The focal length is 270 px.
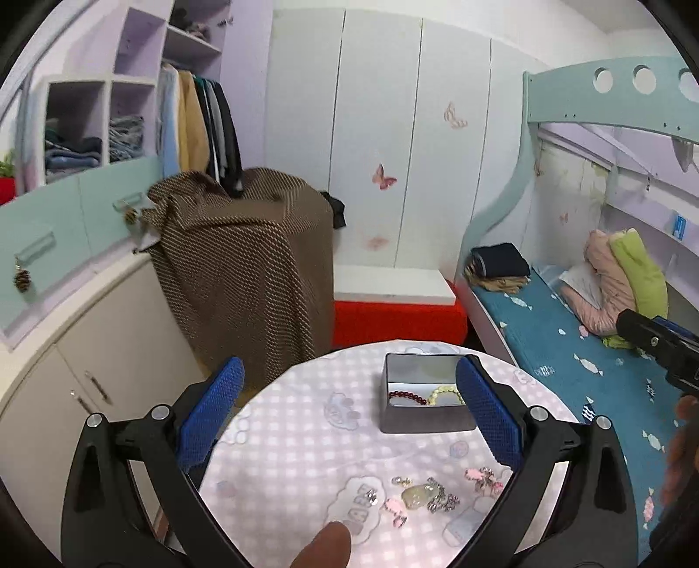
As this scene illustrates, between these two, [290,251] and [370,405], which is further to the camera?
[290,251]

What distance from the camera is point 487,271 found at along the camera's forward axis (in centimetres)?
119.3

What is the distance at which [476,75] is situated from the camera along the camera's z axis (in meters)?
0.975

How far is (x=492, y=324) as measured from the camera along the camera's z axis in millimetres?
1046

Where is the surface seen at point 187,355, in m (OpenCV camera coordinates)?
(-0.620, 0.284, 0.862)

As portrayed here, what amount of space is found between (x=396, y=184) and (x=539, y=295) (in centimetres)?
99.0

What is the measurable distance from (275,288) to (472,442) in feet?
1.887

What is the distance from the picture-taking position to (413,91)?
1057 millimetres

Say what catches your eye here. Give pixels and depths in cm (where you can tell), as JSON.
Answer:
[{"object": "brown dotted cloth", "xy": [245, 262], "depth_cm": 67.3}, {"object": "grey metal tin", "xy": [426, 423], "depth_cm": 30.2}, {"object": "pink checked cloth", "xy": [297, 441], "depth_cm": 29.9}, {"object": "pale yellow bead bracelet", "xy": [442, 393]}, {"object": "dark red bead bracelet", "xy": [408, 396]}, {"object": "chain", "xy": [441, 500]}]

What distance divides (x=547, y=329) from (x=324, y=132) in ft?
4.605

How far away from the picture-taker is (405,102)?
1.090 metres

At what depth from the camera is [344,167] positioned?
1262mm

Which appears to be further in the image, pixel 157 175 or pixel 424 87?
pixel 424 87

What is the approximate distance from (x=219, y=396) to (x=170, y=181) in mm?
915

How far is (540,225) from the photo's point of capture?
1.338m

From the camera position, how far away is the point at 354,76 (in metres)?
1.030

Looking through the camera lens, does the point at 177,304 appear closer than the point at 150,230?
No

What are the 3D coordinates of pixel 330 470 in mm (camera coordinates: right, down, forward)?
(-24, 229, 266)
